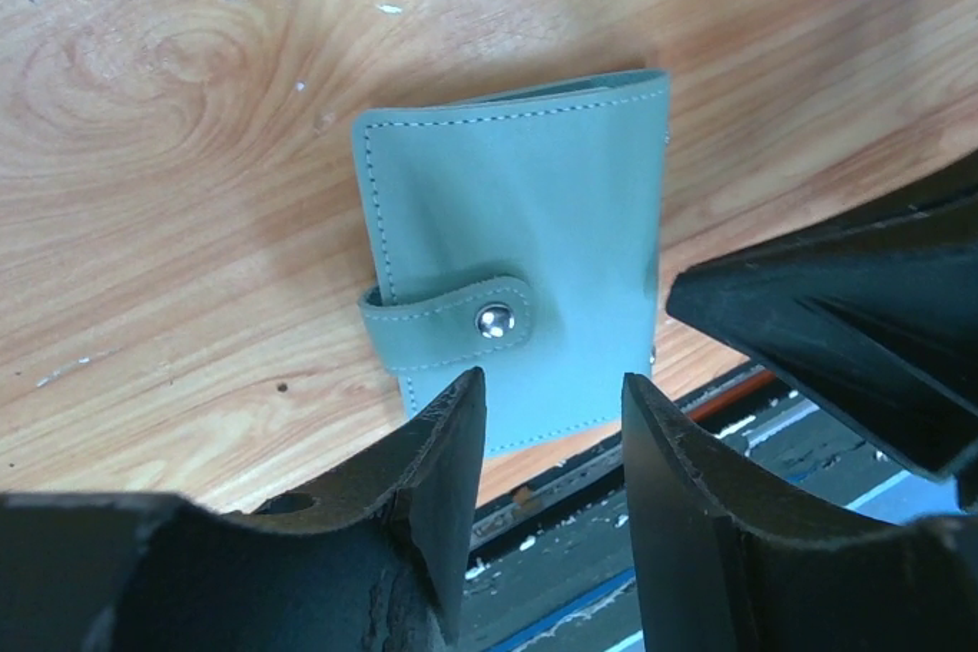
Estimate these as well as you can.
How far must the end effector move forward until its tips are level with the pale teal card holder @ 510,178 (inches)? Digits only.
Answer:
1.3
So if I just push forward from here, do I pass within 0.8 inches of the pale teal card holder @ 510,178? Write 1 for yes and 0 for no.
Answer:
0
